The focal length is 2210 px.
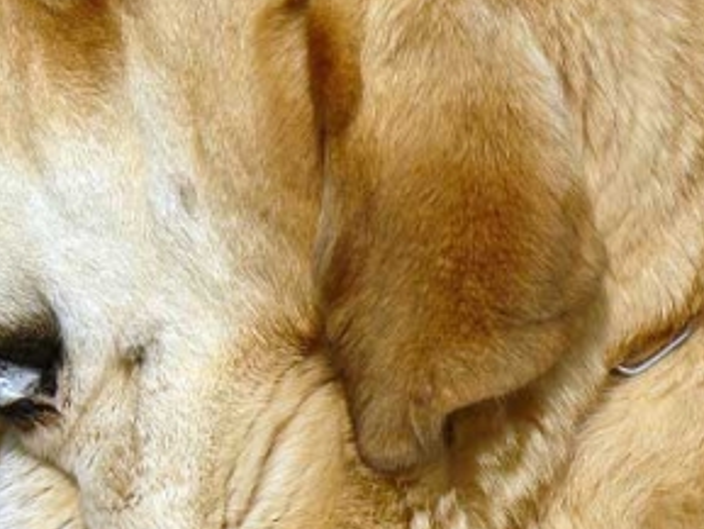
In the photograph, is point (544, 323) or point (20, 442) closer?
point (544, 323)

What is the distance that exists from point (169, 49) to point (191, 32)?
0.04 metres

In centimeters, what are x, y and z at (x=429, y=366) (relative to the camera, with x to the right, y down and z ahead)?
(9, 12, 262)

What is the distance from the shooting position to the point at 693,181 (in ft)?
9.40

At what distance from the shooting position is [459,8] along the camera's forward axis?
270 centimetres

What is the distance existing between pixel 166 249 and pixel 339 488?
0.40 m

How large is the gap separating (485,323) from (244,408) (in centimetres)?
49

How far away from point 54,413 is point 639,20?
98 centimetres

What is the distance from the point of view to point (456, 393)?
2.62 m

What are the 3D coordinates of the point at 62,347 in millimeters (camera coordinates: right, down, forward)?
(-406, 116, 3091)

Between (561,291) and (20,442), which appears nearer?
(561,291)

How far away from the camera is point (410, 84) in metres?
2.68

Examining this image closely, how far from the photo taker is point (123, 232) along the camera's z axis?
3.00 metres

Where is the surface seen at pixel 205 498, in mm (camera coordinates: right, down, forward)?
(-200, 319, 3023)

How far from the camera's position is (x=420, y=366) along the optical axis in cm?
263

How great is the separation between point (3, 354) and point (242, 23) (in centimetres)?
61

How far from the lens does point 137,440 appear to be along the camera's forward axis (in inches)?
121

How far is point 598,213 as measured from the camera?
9.20 feet

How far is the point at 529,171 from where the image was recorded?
2648 millimetres

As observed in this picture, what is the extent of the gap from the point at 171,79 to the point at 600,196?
59cm
